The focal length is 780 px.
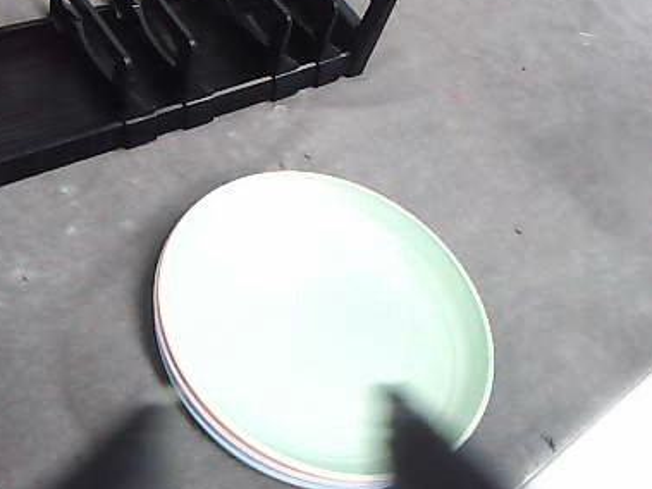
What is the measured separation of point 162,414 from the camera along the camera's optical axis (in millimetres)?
424

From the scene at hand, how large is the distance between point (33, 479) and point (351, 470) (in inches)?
6.41

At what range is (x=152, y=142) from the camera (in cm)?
52.6

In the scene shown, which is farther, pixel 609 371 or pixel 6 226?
pixel 609 371

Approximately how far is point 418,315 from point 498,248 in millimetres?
108

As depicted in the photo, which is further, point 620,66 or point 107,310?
point 620,66

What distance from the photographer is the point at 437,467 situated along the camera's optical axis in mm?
95

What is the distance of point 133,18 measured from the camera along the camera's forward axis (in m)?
0.56

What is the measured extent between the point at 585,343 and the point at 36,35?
43.2 centimetres

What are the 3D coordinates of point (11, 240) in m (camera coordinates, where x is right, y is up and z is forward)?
(-0.186, 0.002, 0.452)

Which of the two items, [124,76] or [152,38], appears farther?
[152,38]

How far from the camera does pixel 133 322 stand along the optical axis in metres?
0.45

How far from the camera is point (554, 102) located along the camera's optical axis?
0.69 metres

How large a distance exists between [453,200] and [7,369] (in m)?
0.33

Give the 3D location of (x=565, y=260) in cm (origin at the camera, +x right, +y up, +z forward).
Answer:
(17.4, -1.2, 58.4)

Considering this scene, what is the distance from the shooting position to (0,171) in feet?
1.51

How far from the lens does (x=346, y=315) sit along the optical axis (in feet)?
1.59

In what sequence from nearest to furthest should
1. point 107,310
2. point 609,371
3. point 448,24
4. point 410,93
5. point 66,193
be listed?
point 107,310 → point 66,193 → point 609,371 → point 410,93 → point 448,24

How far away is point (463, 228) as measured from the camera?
0.57 meters

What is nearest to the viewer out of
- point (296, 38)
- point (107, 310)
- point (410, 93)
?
point (107, 310)

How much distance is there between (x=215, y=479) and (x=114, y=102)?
0.848ft

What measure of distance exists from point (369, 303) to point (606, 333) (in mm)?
179

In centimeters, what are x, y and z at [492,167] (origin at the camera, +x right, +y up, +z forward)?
(12.9, 6.0, 61.6)
